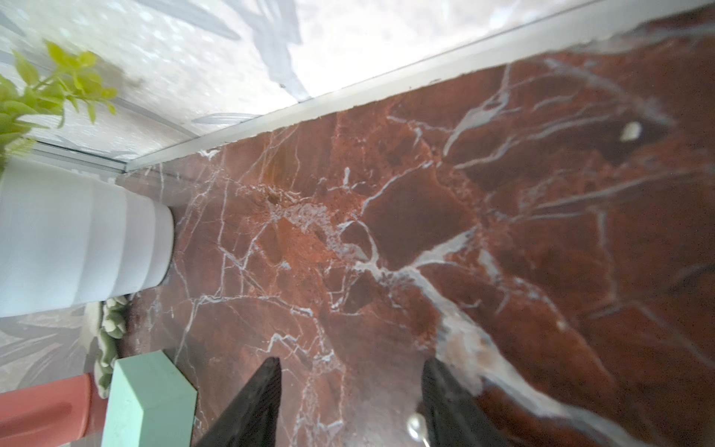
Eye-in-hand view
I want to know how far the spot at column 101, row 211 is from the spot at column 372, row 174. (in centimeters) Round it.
25
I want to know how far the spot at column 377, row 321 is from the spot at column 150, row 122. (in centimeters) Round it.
35
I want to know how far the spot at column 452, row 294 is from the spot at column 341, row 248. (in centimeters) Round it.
6
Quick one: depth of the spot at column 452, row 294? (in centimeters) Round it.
10
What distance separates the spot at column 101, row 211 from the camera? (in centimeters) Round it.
22
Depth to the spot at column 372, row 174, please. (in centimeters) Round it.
12
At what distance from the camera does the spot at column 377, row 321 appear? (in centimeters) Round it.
11
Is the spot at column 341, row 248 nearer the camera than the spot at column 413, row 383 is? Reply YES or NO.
NO
